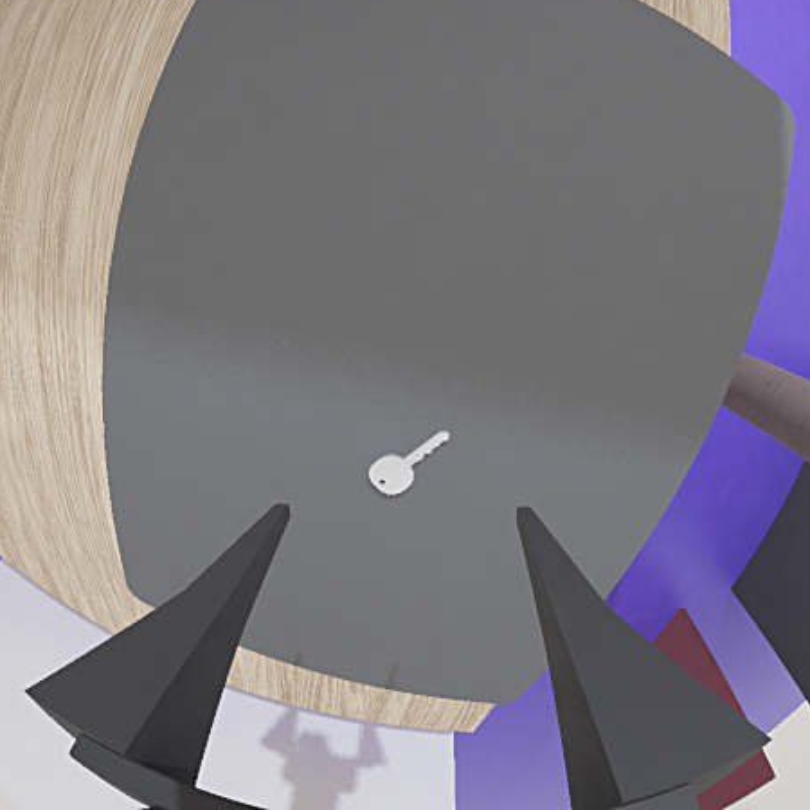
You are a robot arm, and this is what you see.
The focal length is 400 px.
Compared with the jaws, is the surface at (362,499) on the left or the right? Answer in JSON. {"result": "left"}
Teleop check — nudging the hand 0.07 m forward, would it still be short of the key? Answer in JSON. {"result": true}
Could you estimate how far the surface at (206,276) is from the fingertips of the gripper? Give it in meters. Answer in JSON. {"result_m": 0.18}
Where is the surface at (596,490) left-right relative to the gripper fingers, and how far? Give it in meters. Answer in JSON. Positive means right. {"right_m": 0.12}
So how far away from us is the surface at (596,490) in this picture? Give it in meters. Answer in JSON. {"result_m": 0.25}
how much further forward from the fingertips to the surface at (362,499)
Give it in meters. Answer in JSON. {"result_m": 0.11}
